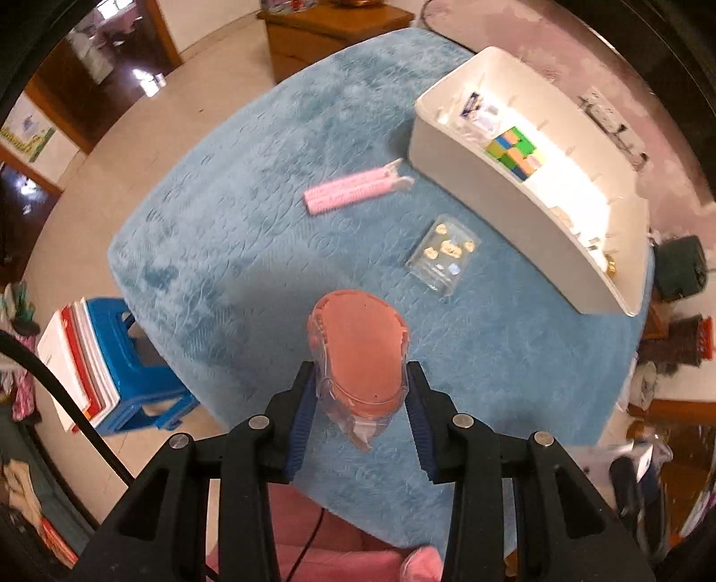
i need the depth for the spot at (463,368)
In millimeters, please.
Around 251 millimeters.
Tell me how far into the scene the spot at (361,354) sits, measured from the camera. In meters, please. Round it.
The camera is 0.12 meters from the spot at (361,354).
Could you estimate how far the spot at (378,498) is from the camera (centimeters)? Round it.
Somewhere near 23 centimeters.
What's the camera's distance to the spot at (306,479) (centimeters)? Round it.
Estimated at 22 centimeters.
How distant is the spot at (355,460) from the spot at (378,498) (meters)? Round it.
Approximately 0.05 meters.
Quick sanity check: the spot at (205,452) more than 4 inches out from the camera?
no
